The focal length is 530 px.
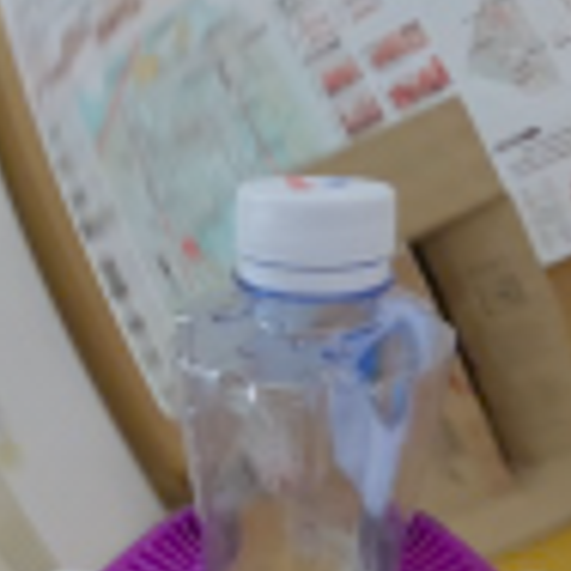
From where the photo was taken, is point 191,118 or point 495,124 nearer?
point 495,124

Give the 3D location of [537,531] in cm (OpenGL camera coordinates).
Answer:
(23.3, -22.9, -41.6)

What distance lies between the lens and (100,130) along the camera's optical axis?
0.856 m

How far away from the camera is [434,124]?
476 millimetres

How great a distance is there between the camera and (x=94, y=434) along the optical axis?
875 mm

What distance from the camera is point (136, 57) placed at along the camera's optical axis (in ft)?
2.618

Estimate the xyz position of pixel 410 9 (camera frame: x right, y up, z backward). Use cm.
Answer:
(16.0, 36.3, -61.6)

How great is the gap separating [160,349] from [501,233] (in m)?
0.610

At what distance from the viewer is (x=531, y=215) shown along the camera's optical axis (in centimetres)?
60.9

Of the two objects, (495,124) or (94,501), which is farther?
(94,501)

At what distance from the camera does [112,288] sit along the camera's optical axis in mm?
906

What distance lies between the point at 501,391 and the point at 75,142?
79.5 centimetres

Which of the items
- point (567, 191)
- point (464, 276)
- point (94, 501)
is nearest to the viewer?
point (464, 276)

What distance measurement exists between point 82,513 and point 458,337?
26.00 inches

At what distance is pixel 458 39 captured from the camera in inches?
23.64

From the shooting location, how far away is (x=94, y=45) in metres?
0.828

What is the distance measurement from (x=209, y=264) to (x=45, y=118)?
450 mm

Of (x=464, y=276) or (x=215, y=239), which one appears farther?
(x=215, y=239)

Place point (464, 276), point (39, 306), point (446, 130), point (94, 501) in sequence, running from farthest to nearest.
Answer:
point (39, 306)
point (94, 501)
point (464, 276)
point (446, 130)

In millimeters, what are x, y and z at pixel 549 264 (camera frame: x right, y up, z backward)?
(331, 28, -611)

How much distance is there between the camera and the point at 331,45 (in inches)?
26.45

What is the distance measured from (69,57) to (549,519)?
1.005 metres

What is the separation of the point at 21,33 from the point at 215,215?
1.974ft
